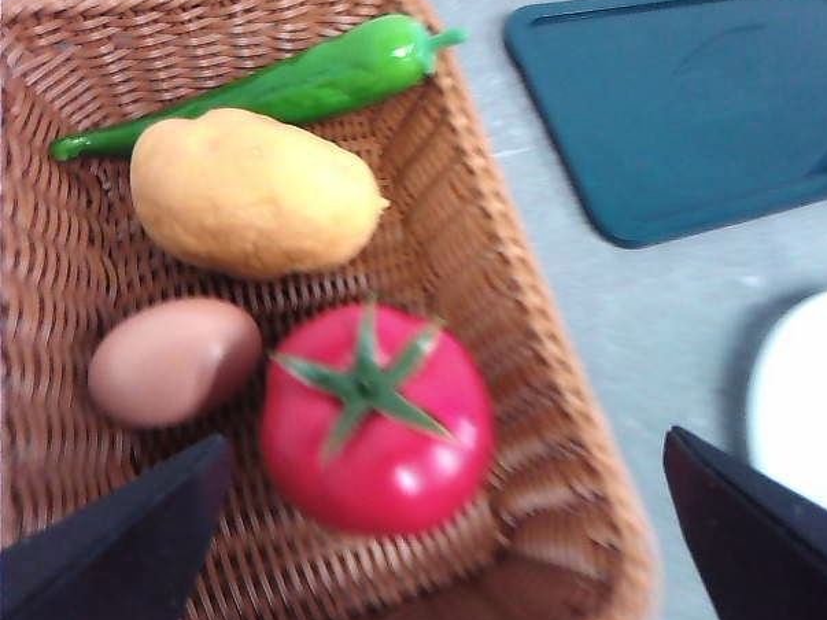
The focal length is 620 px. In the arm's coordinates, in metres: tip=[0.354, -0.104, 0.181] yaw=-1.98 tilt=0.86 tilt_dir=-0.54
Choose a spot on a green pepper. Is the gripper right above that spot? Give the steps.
Green pepper: at (276, 91)
Spot straight below the gripper: (416, 515)
Offset right in the picture ~ -0.066 m
Offset up in the picture ~ 0.182 m
Picture right, in the arm's axes = (cos(yaw), sin(yaw)) = (cos(-1.98), sin(-1.98)) = (-0.398, -0.917)
Picture up, in the arm's axes = (-sin(yaw), cos(yaw)) = (0.917, -0.398)
Move = offset right * picture right + offset up * picture up = -0.066 * (-0.398, -0.917) + 0.182 * (0.917, -0.398) = (0.193, -0.012) m
Target = tip + move = (0.354, -0.104) + (0.193, -0.012) = (0.547, -0.116) m
Distance to move = sqrt(0.193**2 + (-0.012)**2) = 0.193 m
Lined up (within 0.02 m)? 0.193 >= 0.02, so no
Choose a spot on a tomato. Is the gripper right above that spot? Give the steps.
Tomato: at (377, 419)
Spot straight below the gripper: (416, 515)
Offset right in the picture ~ -0.014 m
Offset up in the picture ~ 0.027 m
Picture right, in the arm's axes = (cos(yaw), sin(yaw)) = (cos(-1.98), sin(-1.98)) = (-0.398, -0.917)
Picture up, in the arm's axes = (-sin(yaw), cos(yaw)) = (0.917, -0.398)
Move = offset right * picture right + offset up * picture up = -0.014 * (-0.398, -0.917) + 0.027 * (0.917, -0.398) = (0.030, 0.002) m
Target = tip + move = (0.354, -0.104) + (0.030, 0.002) = (0.384, -0.102) m
Distance to move = sqrt(0.030**2 + 0.002**2) = 0.030 m
Lined up (within 0.02 m)? 0.030 >= 0.02, so no
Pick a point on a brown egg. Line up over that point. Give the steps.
Brown egg: at (172, 360)
Spot straight below the gripper: (416, 515)
Offset right in the picture ~ -0.087 m
Offset up in the picture ~ 0.055 m
Picture right, in the arm's axes = (cos(yaw), sin(yaw)) = (cos(-1.98), sin(-1.98)) = (-0.398, -0.917)
Picture up, in the arm's axes = (-sin(yaw), cos(yaw)) = (0.917, -0.398)
Move = offset right * picture right + offset up * picture up = -0.087 * (-0.398, -0.917) + 0.055 * (0.917, -0.398) = (0.085, 0.058) m
Target = tip + move = (0.354, -0.104) + (0.085, 0.058) = (0.439, -0.046) m
Distance to move = sqrt(0.085**2 + 0.058**2) = 0.103 m
Already lined up (within 0.02 m)? 0.103 >= 0.02, so no
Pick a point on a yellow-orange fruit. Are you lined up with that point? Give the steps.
Yellow-orange fruit: at (250, 192)
Spot straight below the gripper: (416, 515)
Offset right in the picture ~ -0.065 m
Offset up in the picture ~ 0.112 m
Picture right, in the arm's axes = (cos(yaw), sin(yaw)) = (cos(-1.98), sin(-1.98)) = (-0.398, -0.917)
Picture up, in the arm's axes = (-sin(yaw), cos(yaw)) = (0.917, -0.398)
Move = offset right * picture right + offset up * picture up = -0.065 * (-0.398, -0.917) + 0.112 * (0.917, -0.398) = (0.129, 0.015) m
Target = tip + move = (0.354, -0.104) + (0.129, 0.015) = (0.483, -0.089) m
Distance to move = sqrt(0.129**2 + 0.015**2) = 0.130 m
Lined up (within 0.02 m)? 0.130 >= 0.02, so no
